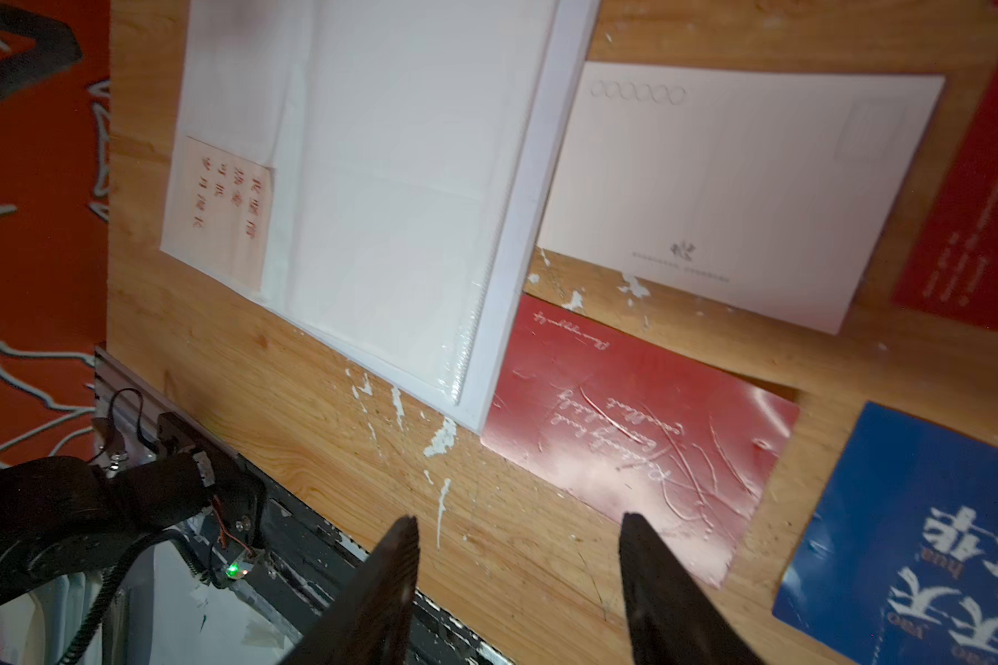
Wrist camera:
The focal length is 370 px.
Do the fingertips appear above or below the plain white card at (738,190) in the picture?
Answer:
below
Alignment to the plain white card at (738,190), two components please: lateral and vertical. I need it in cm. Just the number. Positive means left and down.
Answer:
-9.8, -6.3
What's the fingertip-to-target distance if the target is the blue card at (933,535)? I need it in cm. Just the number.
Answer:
17.2
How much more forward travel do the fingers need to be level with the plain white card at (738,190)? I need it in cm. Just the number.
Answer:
11.6
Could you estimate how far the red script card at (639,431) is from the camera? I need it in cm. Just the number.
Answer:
19.6
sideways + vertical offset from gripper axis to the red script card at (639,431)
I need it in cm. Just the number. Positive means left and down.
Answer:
-6.1, 4.6
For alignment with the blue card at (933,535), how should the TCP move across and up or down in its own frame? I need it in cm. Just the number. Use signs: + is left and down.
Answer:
-16.2, 4.7
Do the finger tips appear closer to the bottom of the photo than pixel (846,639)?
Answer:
no
